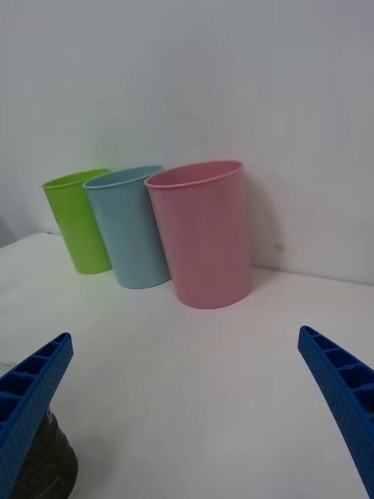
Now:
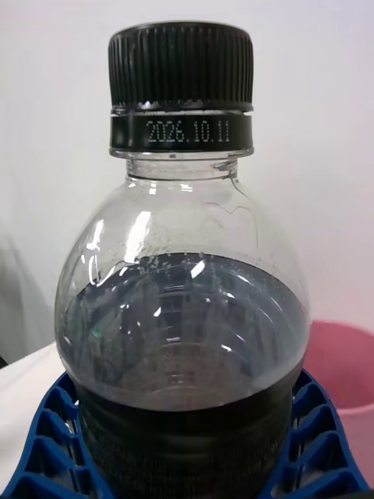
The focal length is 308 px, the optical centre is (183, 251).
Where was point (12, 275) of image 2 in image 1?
out of view
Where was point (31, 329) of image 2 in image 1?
out of view
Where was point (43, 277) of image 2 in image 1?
out of view
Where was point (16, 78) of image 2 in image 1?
out of view
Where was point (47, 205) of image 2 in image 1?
out of view
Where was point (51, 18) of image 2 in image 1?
out of view
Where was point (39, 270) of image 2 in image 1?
out of view
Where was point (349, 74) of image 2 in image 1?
out of view
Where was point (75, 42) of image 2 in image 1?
out of view
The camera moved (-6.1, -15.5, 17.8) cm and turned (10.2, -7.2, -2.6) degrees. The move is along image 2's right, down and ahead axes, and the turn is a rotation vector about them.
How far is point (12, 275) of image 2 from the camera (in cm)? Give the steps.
In image 1: out of view, so can't triangulate
Depth: about 144.1 cm
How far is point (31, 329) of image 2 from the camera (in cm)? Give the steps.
In image 1: out of view, so can't triangulate
Depth: about 146.5 cm
